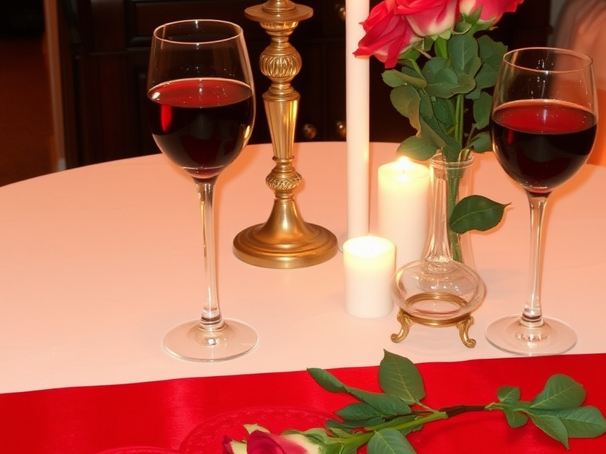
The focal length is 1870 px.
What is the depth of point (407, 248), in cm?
135.7
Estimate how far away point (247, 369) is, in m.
1.219
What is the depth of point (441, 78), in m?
1.227
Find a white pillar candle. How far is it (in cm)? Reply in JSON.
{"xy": [358, 108], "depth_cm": 135.3}
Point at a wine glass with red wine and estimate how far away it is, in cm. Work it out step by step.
Location: (202, 149)
Edges: (198, 20), (211, 362)
Size in the image = sqrt((211 - 198)^2 + (362 - 20)^2) = 342 px
True size: about 22.2 cm
Depth = focal length * true size / size in the image = 1870 * 22.2 / 342 = 121.4 cm
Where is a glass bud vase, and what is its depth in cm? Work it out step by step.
Location: (442, 264)
Edges: (433, 323), (452, 163)
Size in the image = sqrt((452 - 433)^2 + (323 - 163)^2) = 161 px
True size: about 11.1 cm
Depth = focal length * true size / size in the image = 1870 * 11.1 / 161 = 128.9 cm
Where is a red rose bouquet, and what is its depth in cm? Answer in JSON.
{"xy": [444, 73], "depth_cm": 122.3}
